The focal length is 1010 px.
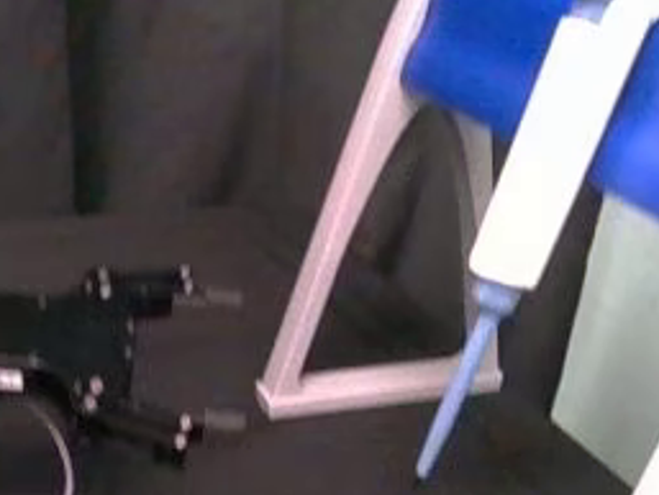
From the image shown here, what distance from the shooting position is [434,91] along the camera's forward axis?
0.533m

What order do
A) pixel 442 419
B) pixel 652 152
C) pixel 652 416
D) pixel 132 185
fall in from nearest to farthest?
pixel 652 152 → pixel 442 419 → pixel 132 185 → pixel 652 416

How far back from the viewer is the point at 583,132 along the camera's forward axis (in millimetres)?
408

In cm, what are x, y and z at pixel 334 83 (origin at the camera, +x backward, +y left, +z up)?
(-92.3, -0.2, 14.3)

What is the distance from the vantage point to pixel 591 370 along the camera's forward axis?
3.408 feet

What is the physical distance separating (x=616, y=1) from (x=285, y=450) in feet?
1.005

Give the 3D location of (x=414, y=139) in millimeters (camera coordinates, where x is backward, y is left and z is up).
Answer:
(-952, -74, 95)

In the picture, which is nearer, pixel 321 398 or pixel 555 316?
pixel 321 398

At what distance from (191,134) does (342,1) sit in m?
0.171

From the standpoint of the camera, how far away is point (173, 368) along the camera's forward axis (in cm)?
65.8

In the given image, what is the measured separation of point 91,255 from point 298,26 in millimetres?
265

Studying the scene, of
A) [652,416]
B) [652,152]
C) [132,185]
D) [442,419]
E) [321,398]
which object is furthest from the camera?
[652,416]

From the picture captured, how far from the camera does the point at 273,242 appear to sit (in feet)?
2.862

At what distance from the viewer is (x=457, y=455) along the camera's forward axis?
600 mm

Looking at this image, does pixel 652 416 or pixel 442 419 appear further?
pixel 652 416

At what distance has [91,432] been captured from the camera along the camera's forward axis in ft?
1.423

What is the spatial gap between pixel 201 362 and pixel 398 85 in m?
0.226

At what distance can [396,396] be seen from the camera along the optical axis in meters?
0.650

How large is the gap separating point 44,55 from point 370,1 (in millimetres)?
280

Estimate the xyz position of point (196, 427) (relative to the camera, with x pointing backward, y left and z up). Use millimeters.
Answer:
(-435, 59, -79)

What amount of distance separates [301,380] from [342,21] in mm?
383

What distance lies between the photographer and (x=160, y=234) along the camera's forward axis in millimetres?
863
